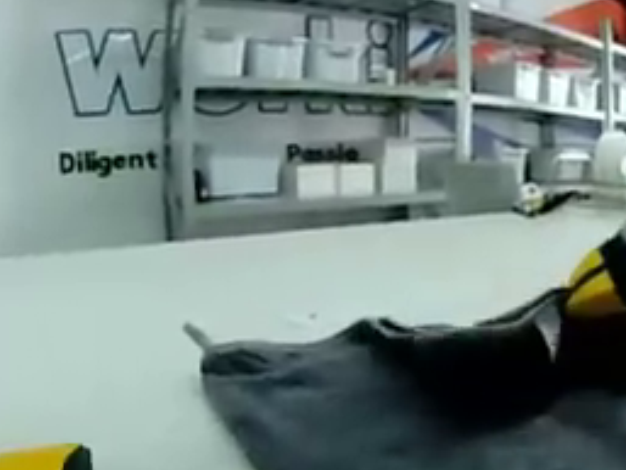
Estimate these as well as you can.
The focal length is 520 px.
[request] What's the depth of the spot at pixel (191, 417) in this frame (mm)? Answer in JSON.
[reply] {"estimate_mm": 349}
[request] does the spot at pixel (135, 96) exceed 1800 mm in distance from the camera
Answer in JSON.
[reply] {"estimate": true}
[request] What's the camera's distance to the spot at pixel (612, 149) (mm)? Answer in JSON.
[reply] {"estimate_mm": 1338}
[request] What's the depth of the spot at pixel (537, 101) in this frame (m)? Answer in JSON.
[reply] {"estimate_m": 3.146}
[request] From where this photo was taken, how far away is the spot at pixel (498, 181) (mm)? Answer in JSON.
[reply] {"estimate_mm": 2175}
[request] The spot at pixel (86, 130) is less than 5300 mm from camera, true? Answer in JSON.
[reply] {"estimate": true}
